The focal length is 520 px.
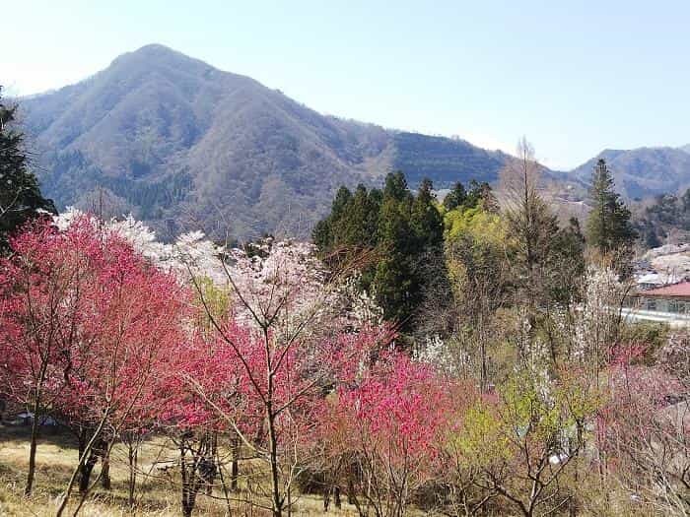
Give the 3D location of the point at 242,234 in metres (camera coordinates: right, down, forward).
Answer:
(-0.86, -0.20, 4.37)

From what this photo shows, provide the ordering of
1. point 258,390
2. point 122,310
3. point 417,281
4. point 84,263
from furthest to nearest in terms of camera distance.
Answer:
point 417,281, point 84,263, point 122,310, point 258,390

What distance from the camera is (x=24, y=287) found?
7.96m

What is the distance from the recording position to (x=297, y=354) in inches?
392

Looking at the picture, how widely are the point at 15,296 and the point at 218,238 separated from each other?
7617 mm

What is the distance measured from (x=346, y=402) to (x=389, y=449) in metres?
2.67

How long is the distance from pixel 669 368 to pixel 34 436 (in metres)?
15.2

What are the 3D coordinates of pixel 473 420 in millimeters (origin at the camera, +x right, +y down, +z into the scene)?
(2324, 2921, 9383)

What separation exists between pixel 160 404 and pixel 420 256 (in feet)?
60.5

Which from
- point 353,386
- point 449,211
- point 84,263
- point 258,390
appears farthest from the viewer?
point 449,211

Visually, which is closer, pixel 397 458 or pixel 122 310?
pixel 122 310

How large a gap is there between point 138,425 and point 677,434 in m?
9.45

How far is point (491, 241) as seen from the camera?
26.6 m

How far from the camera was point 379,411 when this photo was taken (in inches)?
305

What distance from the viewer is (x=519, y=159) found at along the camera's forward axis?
70.9 feet

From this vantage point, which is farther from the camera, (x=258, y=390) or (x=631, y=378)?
(x=631, y=378)

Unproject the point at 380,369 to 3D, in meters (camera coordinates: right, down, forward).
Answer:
(0.74, 2.30, 10.70)

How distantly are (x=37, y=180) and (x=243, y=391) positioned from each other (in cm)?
1528

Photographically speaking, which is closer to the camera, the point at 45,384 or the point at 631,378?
the point at 45,384

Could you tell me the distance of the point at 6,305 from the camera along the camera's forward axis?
9672 millimetres

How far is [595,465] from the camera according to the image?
11.9 m

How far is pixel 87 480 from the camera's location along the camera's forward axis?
9508mm

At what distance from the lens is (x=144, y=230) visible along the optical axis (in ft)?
75.0
